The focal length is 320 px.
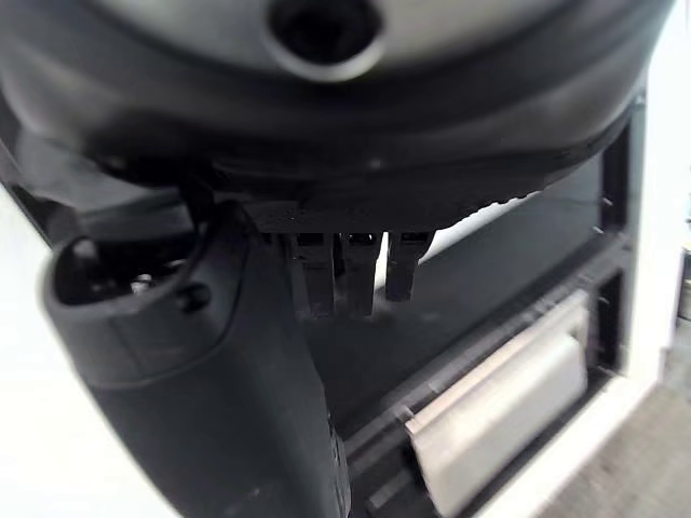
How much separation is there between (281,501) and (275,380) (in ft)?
0.085

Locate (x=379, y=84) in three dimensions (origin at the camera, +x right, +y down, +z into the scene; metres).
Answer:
(0.005, -0.027, 0.047)

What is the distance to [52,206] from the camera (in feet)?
0.586

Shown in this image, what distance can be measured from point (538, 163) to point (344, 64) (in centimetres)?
4.1

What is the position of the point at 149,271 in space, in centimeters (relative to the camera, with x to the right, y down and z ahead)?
(-3.3, 0.0, 5.5)

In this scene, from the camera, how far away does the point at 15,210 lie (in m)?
0.177

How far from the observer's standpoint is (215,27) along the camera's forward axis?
0.040 metres

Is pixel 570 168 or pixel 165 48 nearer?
pixel 165 48

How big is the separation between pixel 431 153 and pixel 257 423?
0.057 metres

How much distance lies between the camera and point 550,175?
0.213 ft

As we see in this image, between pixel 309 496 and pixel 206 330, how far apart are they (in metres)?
0.048

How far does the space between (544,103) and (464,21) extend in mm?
21

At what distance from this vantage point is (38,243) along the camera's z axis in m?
0.186

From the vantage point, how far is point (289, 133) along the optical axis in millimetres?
51

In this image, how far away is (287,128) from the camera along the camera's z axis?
51 millimetres

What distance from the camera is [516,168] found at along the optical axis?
62mm

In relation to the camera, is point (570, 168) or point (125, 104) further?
point (570, 168)

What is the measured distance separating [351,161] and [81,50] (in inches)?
1.49

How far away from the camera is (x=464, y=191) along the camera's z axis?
2.62 inches

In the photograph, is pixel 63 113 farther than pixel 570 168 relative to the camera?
No

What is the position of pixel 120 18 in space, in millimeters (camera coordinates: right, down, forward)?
(-26, -30, 38)
